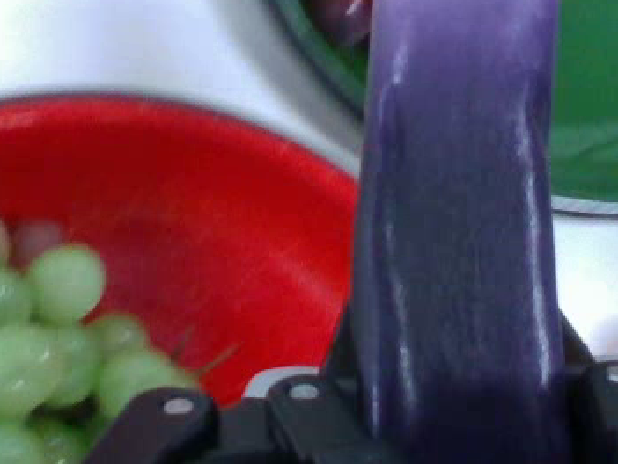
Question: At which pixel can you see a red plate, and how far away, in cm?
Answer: 215,210, 31.6 cm

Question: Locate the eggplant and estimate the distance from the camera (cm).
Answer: 463,229, 15.8 cm

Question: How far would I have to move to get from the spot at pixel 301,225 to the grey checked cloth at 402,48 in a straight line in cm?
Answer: Not in the image

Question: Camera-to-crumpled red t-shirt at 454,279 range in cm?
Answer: Not in frame

